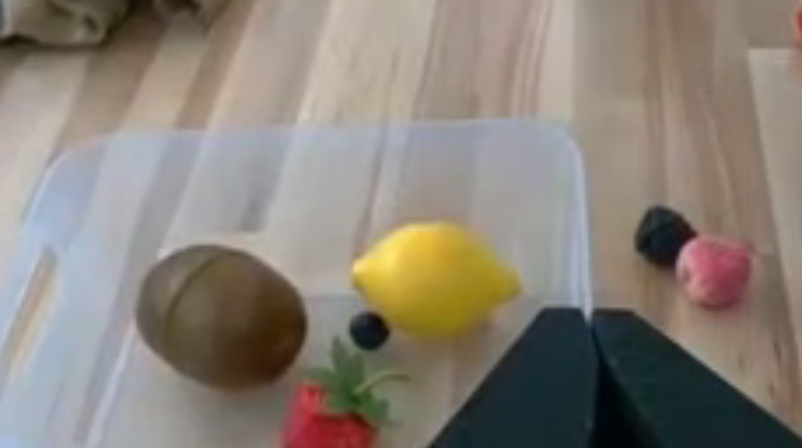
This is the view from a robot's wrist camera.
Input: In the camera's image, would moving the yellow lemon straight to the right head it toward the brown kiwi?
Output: no
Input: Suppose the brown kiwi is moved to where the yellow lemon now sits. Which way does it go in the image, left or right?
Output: right
